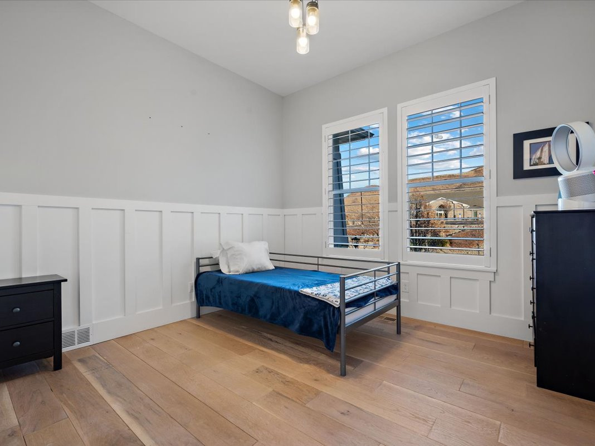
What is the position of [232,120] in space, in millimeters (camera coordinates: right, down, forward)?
(-795, -1247, 3652)

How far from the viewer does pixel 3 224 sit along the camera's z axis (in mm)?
2140

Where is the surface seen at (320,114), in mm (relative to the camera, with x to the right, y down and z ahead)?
(293, -1402, 3870)

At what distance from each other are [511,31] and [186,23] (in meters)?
2.86

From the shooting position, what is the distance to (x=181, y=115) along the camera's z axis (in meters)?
3.16

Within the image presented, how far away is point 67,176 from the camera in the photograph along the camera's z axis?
7.96 ft

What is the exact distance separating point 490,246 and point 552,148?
1.03 meters

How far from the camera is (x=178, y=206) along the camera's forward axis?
10.2 ft

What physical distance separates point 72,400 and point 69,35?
2688mm

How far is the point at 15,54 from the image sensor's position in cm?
219

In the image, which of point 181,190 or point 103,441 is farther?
point 181,190

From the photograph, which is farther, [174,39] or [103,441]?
[174,39]

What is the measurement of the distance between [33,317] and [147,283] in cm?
98

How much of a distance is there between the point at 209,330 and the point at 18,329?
1362 millimetres

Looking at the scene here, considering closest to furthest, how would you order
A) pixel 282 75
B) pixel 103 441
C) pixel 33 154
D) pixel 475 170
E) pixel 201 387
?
1. pixel 103 441
2. pixel 201 387
3. pixel 33 154
4. pixel 475 170
5. pixel 282 75

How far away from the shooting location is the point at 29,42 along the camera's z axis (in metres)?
2.25

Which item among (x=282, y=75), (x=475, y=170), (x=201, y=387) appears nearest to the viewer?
(x=201, y=387)

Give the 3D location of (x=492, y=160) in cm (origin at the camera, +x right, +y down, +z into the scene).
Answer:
(171, -55, 263)

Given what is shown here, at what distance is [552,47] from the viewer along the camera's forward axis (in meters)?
2.36

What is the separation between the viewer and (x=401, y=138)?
3146 millimetres

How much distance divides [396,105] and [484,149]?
100cm

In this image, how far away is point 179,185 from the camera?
10.3ft

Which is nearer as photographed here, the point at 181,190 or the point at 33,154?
the point at 33,154
